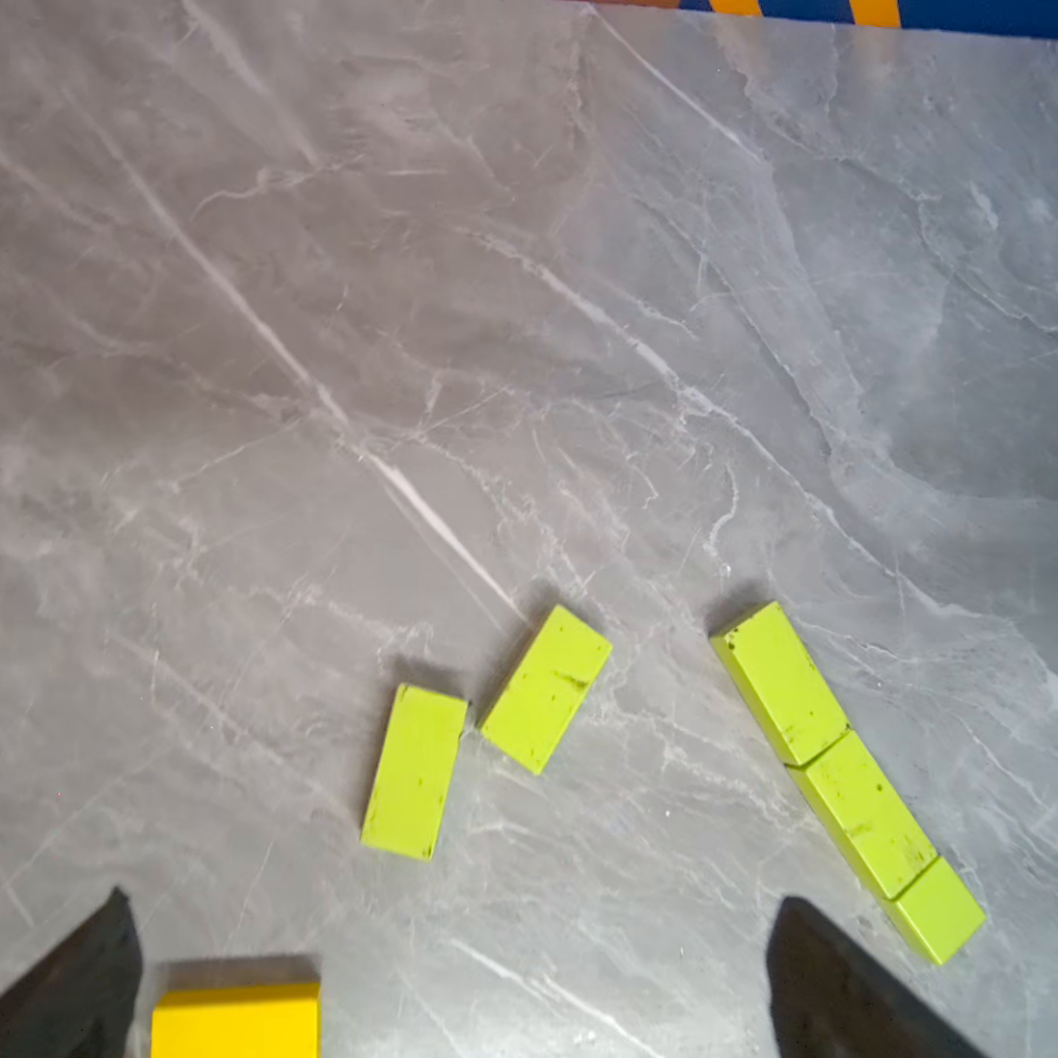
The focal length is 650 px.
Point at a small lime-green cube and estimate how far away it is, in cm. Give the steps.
Location: (934, 909)
Edge pixels: (905, 939), (966, 888)
Size in pixels = sqrt((966 - 905)**2 + (939 - 888)**2) = 80 px
True size ~ 3.3 cm
Distance from the camera = focal length * true size / size in pixels = 650 * 3.3 / 80 = 26.8 cm
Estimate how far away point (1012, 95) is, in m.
0.35
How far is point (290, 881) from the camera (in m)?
0.26
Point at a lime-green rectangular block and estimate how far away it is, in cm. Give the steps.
Location: (785, 692)
Edge pixels: (749, 706), (815, 666)
Size in pixels = sqrt((815 - 749)**2 + (706 - 666)**2) = 77 px
True size ~ 3.3 cm
Distance from the camera = focal length * true size / size in pixels = 650 * 3.3 / 77 = 27.9 cm
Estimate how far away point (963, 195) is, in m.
0.34
